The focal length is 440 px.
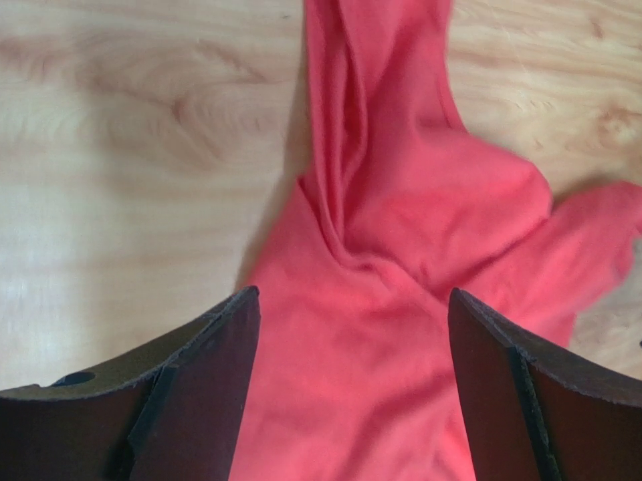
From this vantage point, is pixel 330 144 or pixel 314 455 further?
pixel 314 455

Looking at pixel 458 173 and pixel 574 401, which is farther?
pixel 458 173

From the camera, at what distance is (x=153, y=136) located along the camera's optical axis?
0.639 ft

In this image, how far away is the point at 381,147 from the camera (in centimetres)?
23.2

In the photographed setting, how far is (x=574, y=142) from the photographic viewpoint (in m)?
0.31

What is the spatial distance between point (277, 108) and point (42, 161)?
0.10 meters

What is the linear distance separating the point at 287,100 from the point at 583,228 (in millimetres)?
231

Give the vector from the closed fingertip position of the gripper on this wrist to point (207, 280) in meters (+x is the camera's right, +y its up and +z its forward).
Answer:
(-0.067, 0.000, 0.070)

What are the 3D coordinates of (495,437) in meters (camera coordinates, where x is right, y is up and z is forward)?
(0.040, -0.045, 0.095)

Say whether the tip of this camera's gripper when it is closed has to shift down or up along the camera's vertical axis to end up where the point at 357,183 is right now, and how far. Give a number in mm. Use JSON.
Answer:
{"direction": "up", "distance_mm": 52}

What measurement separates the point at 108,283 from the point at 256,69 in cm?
11.8

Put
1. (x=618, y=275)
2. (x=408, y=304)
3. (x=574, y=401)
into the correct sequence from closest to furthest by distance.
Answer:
1. (x=574, y=401)
2. (x=408, y=304)
3. (x=618, y=275)

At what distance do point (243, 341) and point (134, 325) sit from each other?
10.4 cm

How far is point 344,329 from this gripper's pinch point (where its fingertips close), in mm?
114

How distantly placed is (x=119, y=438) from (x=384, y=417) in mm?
250

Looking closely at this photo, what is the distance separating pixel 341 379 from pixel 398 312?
0.05m

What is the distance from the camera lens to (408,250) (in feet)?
0.87

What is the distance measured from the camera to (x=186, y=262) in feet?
0.70

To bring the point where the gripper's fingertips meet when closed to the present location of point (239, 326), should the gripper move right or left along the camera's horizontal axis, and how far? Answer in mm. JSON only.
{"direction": "left", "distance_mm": 34}

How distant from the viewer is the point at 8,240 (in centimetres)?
18.2

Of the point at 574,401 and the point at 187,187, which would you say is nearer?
the point at 574,401

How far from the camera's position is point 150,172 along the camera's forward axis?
0.648 feet

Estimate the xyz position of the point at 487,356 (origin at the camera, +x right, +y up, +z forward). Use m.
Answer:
(0.040, -0.028, 0.101)

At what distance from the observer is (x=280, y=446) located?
0.843ft

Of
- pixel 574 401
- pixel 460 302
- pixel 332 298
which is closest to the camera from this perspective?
pixel 574 401

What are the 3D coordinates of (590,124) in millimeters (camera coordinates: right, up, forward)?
(203, 88, 310)

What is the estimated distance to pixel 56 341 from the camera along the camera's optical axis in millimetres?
197
